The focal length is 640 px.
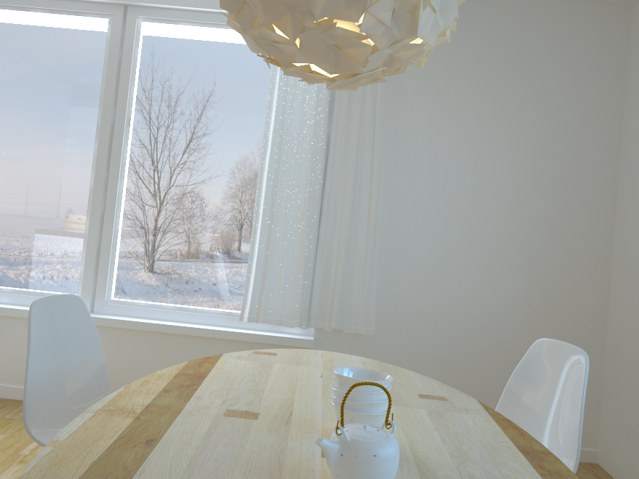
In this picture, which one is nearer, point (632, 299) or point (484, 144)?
point (632, 299)

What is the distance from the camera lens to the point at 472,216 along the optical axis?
3.85 m

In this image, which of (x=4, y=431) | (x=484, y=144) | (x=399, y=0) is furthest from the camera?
(x=484, y=144)

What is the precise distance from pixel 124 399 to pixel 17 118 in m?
2.84

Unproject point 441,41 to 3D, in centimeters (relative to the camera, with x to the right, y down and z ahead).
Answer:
(30, -49, 156)

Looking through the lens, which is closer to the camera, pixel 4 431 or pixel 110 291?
pixel 4 431

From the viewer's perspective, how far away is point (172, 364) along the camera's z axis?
12.8ft

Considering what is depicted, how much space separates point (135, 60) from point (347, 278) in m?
1.87

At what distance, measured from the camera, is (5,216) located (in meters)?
3.96

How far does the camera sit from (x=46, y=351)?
2.22 meters

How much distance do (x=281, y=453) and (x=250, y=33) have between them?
962mm

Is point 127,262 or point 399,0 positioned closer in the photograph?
point 399,0

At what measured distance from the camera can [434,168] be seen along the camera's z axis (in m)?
3.84

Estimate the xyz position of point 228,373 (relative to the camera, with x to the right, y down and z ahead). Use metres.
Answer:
(-0.30, 0.44, 2.14)

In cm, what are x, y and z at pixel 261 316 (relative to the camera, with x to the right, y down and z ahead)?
(-33, 44, 376)

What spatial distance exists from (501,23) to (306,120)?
1318 millimetres

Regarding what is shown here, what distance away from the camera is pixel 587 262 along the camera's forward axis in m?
3.86

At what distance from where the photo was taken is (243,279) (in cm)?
397

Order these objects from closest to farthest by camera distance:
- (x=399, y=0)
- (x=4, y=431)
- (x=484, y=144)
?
(x=399, y=0) → (x=4, y=431) → (x=484, y=144)

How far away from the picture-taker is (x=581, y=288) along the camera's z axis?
3.86 meters

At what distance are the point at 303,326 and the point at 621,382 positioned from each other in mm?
1771

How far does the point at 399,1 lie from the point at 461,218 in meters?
2.63

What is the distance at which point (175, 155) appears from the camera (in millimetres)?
3941
